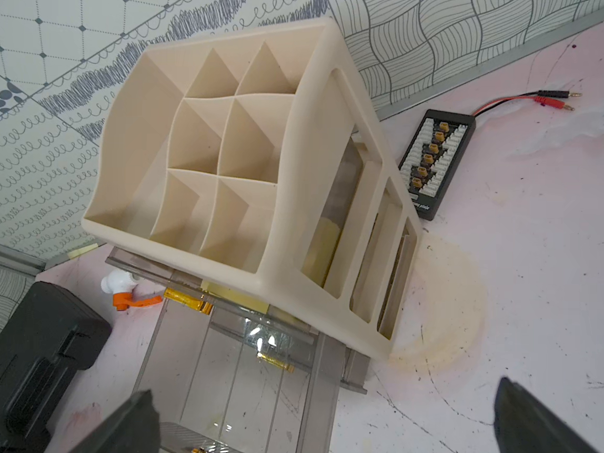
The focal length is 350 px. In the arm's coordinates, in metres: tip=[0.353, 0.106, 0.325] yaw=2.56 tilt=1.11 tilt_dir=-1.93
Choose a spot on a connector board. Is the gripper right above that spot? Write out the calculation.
Connector board: pixel (437, 163)
Where the gripper would land: (460, 452)
Offset right in the picture ≈ 0.035 m (as if seen from straight overhead; perspective puts the point's pixel left of the landing spot)
Offset up in the picture ≈ 0.290 m
Picture right, in the arm's axes = (cos(yaw), sin(yaw)) = (cos(2.56), sin(2.56)) = (-0.836, 0.549)
Picture up, in the arm's axes = (-sin(yaw), cos(yaw)) = (-0.549, -0.836)
Move = offset right × picture right + offset up × picture up = 0.035 × (-0.836, 0.549) + 0.290 × (-0.549, -0.836) = (-0.188, -0.223) m
New position = tip + move = (0.353, 0.106) + (-0.188, -0.223) = (0.165, -0.117) m
Length of the move = √((-0.188)² + (-0.223)²) = 0.292 m
Lined up (within 0.02 m)? 0.292 ≥ 0.02, so no
